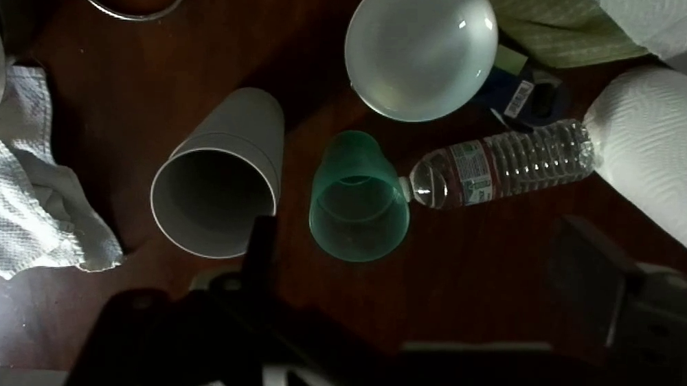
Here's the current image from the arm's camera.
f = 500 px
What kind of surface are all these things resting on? A dark reddish-brown tabletop
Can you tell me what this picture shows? A dim view from above shows a grey cup, a translucent green cup, a white bowl, a clear plastic bottle lying on its side, and some cloths and paper towels, with dark gripper parts along the bottom.
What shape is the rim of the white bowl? The rim of the white bowl is round.
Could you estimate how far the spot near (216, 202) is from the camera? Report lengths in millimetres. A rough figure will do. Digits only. 432
